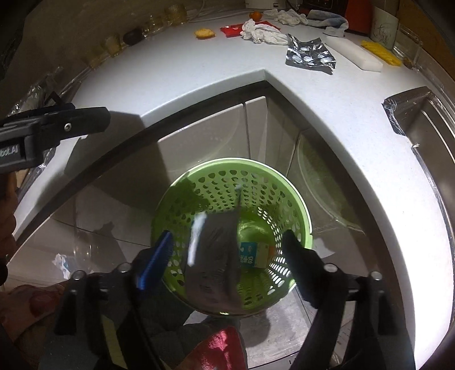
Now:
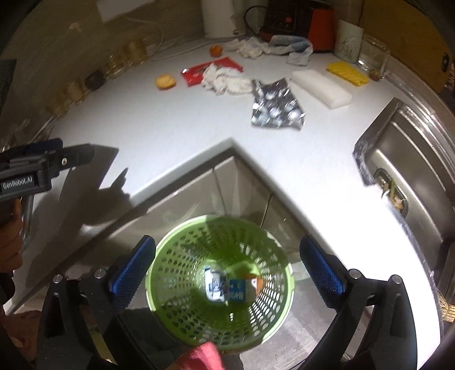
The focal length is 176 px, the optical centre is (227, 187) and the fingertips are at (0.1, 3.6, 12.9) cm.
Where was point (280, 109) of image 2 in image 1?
[313, 57]
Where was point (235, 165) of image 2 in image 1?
[266, 104]
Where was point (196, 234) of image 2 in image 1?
[215, 180]
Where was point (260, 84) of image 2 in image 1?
[295, 39]
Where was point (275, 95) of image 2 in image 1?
[309, 49]
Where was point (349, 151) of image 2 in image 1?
[379, 101]
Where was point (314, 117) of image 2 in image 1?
[345, 69]
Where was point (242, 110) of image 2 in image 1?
[277, 54]
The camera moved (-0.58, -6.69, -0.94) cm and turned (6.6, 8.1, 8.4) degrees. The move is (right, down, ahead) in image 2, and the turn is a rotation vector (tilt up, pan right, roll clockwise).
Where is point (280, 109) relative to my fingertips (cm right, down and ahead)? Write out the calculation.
Same point in image 1: (313, 57)
Lens distortion: too large to triangulate
Estimated depth ≈ 20.7 cm
Right of the camera ≈ 7.0 cm
Down from the camera ≈ -10.3 cm
Offset = (right, down, depth) - fingertips = (7.0, -10.3, 20.7) - (0.1, 3.6, 12.9) = (6.9, -13.9, 7.8) cm
Between the fingers? no
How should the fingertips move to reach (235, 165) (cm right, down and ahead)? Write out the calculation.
Same point in image 1: (266, 104)
Lens distortion: too large to triangulate
Estimated depth ≈ 27.7 cm
Right of the camera = (x - centre x) × depth / focal length = (235 - 227) × 27.7 / 176 = 1.3 cm
Down from the camera = (y - centre y) × depth / focal length = (165 - 187) × 27.7 / 176 = -3.5 cm
Offset = (right, down, depth) - fingertips = (1.3, -3.5, 27.7) - (0.1, 3.6, 12.9) = (1.2, -7.1, 14.8) cm
Between the fingers? no
